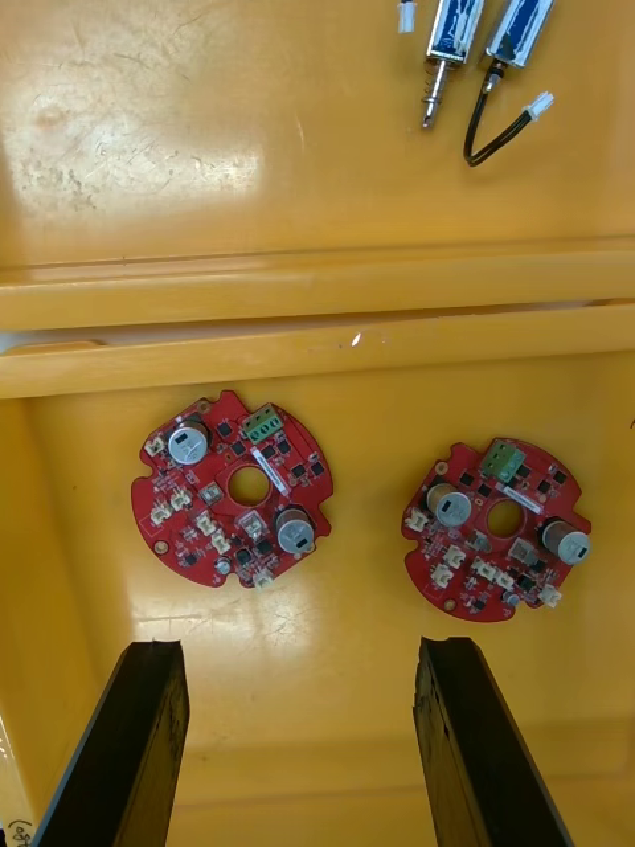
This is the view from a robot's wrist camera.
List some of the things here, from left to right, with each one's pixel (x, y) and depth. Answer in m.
- yellow plastic tray: [162, 160], 0.210 m
- red circuit board: [188, 518], 0.240 m
- yellow plastic tray: [302, 731], 0.293 m
- small metal solenoid: [455, 24], 0.186 m
- red circuit board: [467, 572], 0.248 m

